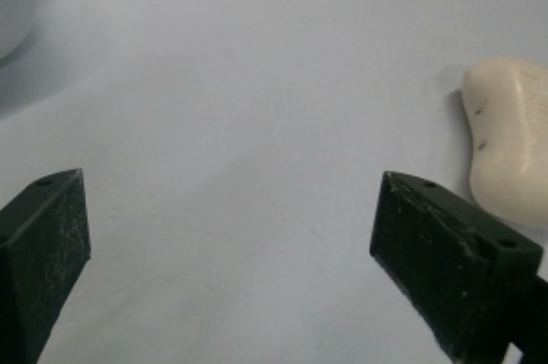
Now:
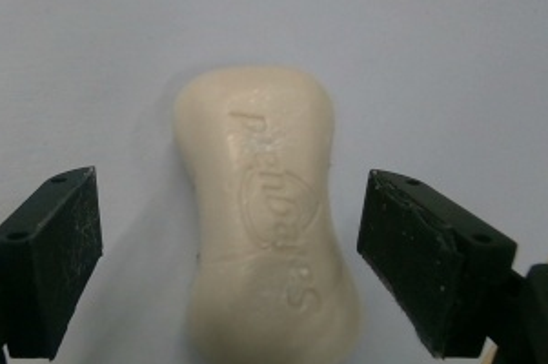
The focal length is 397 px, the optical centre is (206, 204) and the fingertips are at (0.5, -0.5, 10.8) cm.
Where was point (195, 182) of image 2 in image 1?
[482, 108]
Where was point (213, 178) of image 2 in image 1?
[506, 100]
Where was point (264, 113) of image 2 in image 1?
[539, 77]
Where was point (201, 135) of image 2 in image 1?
[497, 80]
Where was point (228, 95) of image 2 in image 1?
[516, 64]
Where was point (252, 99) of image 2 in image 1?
[531, 69]
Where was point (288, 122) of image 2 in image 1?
out of view
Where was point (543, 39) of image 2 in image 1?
out of view
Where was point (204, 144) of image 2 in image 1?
[501, 84]
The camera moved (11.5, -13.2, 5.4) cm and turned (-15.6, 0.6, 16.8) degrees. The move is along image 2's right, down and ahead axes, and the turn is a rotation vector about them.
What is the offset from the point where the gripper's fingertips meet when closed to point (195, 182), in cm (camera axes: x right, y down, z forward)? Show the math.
Match in image 1: (482, 108)
Lens distortion: small
With the camera's turn undone = (482, 108) rotated by (15.6, -0.6, -16.8) degrees = (453, -106)
Shift in y = -106 - 182 = -288 px
Pixels from centre = -106 - 204 = -310 px
Depth = (focal length * move down - pixels from centre * move ahead) / shift = (397 * (-13.2) - (-310) * 5.4) / (-288) = (-5240.4 - (-1674)) / (-288) = -3566.4 / (-288) = 12.4 cm
Right of the camera = (x - centre x) * depth / focal length = (195 - 206) * 12.4 / 397 = -0.3 cm
Down from the camera = (y - centre y) * depth / focal length = (182 - 204) * 12.4 / 397 = -0.7 cm
From the fingertips = (right, down, depth) - fingertips = (-0.3, -0.7, 12.4) - (0.5, -0.5, 10.8) = (-0.8, -0.2, 1.6) cm
Would closing now pinch that exact spot? no
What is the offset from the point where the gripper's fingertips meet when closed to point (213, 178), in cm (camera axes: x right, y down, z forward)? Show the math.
Match in image 1: (506, 100)
Lens distortion: small
With the camera's turn undone = (506, 100) rotated by (15.6, -0.6, -16.8) degrees = (479, -125)
Shift in y = -125 - 178 = -303 px
Pixels from centre = -125 - 204 = -329 px
Depth = (focal length * move down - pixels from centre * move ahead) / shift = (397 * (-13.2) - (-329) * 5.4) / (-303) = (-5240.4 - (-1776.6)) / (-303) = -3463.8 / (-303) = 11.4 cm
Right of the camera = (x - centre x) * depth / focal length = (213 - 206) * 11.4 / 397 = 0.2 cm
Down from the camera = (y - centre y) * depth / focal length = (178 - 204) * 11.4 / 397 = -0.7 cm
From the fingertips = (right, down, depth) - fingertips = (0.2, -0.7, 11.4) - (0.5, -0.5, 10.8) = (-0.3, -0.2, 0.6) cm
Would closing now pinch that exact spot? maybe
